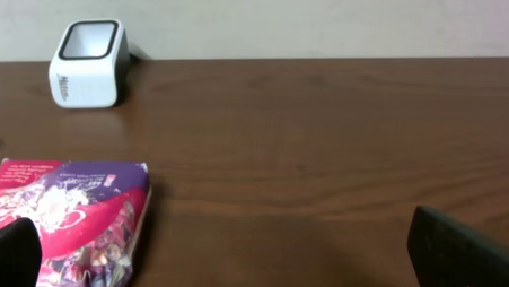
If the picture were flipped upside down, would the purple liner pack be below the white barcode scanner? No
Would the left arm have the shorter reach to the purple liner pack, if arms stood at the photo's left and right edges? Yes
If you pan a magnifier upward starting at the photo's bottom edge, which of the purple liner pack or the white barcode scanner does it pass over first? The purple liner pack
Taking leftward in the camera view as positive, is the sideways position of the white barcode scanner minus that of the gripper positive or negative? Positive
